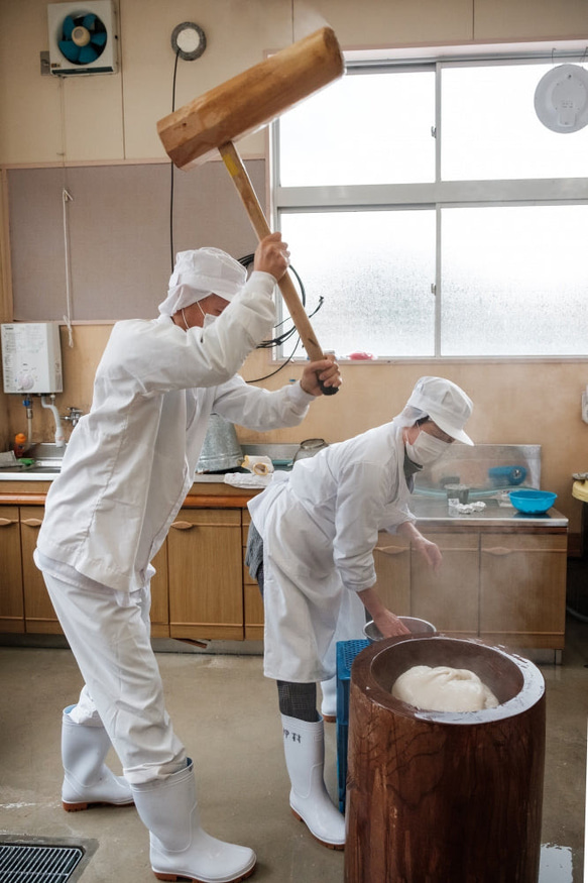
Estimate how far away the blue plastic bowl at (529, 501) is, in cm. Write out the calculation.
Opposite edges: (508, 495), (556, 498)
True size ≈ 22.3 cm
Size in the image = √((556 − 508)² + (498 − 495)²) = 48 px
Focal length ≈ 650 px
Depth = focal length × true size ÷ size in the image = 650 × 22.3 ÷ 48 = 302.0 cm
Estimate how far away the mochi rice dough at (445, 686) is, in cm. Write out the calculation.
Opposite edges: (392, 694), (497, 698)
True size ≈ 24.3 cm
Size in the image = √((497 − 392)² + (698 − 694)²) = 105 px
Depth = focal length × true size ÷ size in the image = 650 × 24.3 ÷ 105 = 150.4 cm
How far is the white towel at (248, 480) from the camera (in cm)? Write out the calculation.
Opposite edges: (223, 479), (271, 481)
True size ≈ 22.9 cm
Size in the image = √((271 − 223)² + (481 − 479)²) = 48 px
Depth = focal length × true size ÷ size in the image = 650 × 22.9 ÷ 48 = 310.1 cm
